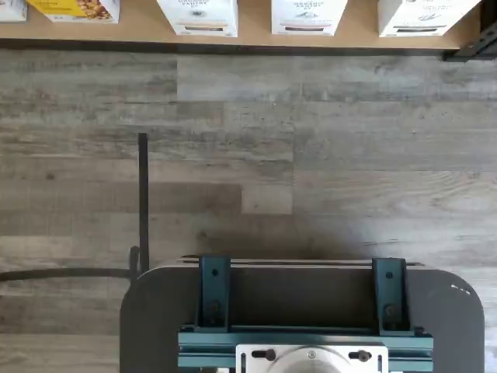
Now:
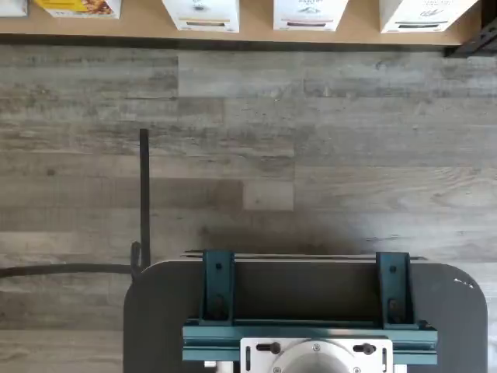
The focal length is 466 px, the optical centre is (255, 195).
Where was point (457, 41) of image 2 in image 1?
[455, 45]
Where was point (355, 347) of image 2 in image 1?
[350, 354]
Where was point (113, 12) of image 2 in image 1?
[112, 17]
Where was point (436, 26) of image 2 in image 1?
[435, 30]
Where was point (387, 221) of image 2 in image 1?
[385, 226]
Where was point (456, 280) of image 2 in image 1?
[452, 286]
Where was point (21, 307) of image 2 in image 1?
[20, 311]
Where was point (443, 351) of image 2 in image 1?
[438, 358]
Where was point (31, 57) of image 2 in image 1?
[31, 61]
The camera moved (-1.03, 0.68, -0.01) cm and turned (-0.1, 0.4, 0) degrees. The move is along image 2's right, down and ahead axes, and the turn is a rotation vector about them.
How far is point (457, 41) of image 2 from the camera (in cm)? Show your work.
Same point in image 1: (455, 45)
Lens distortion: small
With the camera's turn undone = (455, 45) rotated by (0.1, -0.4, 0) degrees = (451, 45)
Parallax in x = 451 - 457 = -6 px, too small to triangulate
Depth ~ 90.2 cm
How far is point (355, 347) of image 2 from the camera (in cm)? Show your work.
Same point in image 1: (350, 354)
Lens distortion: small
With the camera's turn undone = (350, 354) rotated by (0.1, -0.4, 0) degrees = (347, 353)
Parallax in x = 347 - 355 = -8 px, too small to triangulate
Depth ~ 57.9 cm
